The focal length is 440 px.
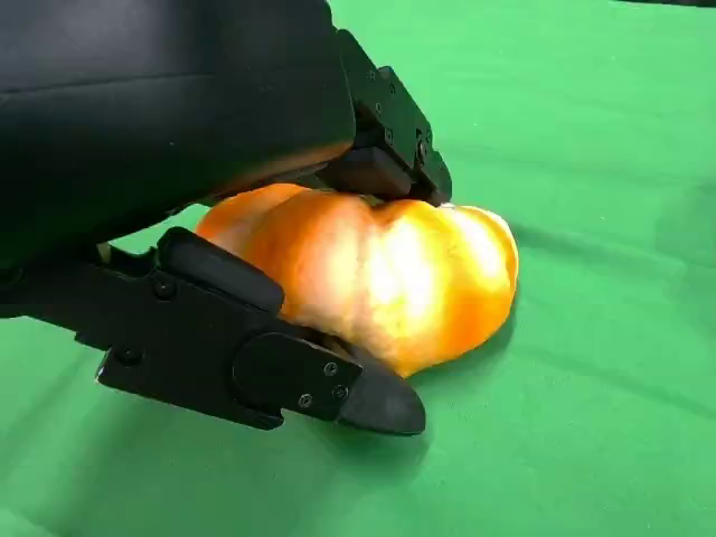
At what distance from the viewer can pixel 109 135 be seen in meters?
0.06

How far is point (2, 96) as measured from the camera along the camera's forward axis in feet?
0.17

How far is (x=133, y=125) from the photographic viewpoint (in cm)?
6.0

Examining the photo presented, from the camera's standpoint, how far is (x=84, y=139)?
0.06 meters

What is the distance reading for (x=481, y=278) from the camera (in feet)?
0.48

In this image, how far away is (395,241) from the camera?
0.447 feet

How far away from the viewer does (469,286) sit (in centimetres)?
14.2
